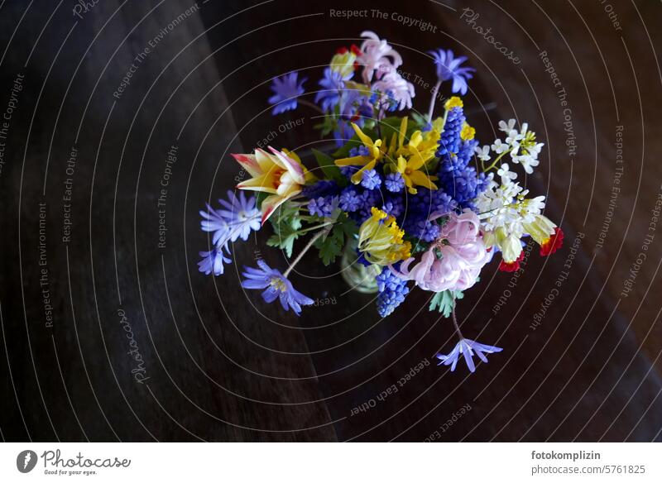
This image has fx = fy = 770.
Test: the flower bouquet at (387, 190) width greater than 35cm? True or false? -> false
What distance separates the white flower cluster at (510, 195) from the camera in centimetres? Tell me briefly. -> Roughly 38.8cm.
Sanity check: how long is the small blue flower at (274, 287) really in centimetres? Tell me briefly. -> Looks like 4.2cm.
